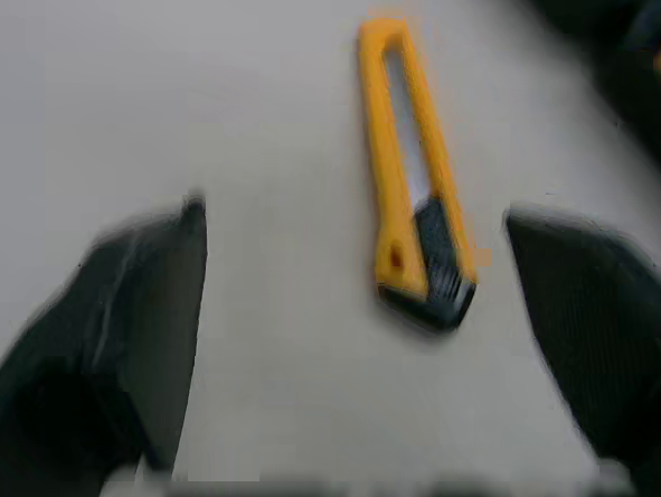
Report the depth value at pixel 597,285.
67 mm.
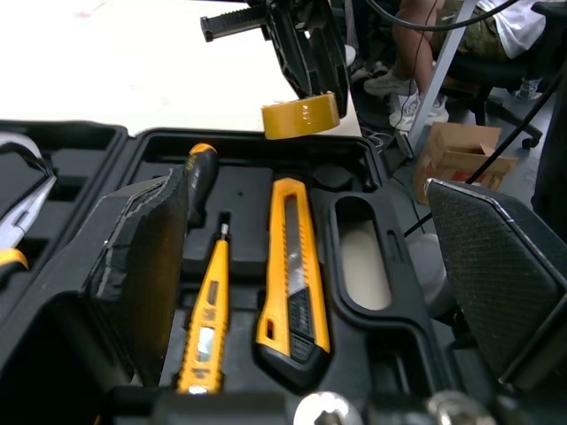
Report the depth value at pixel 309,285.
193 mm.
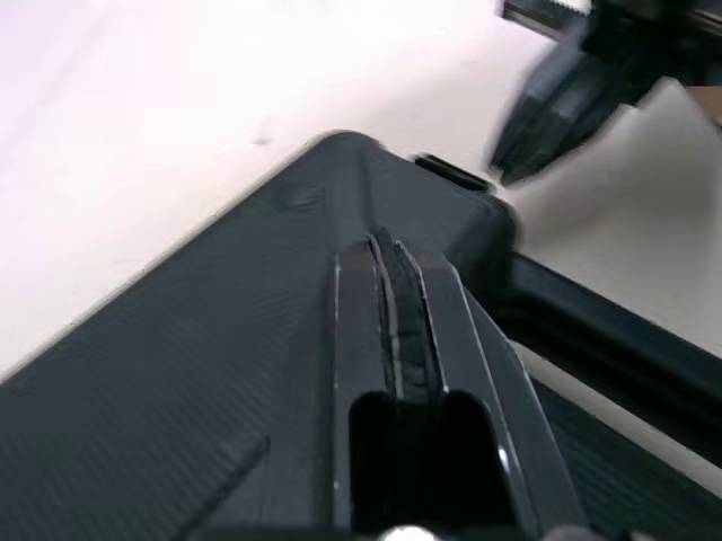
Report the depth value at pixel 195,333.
100 mm.
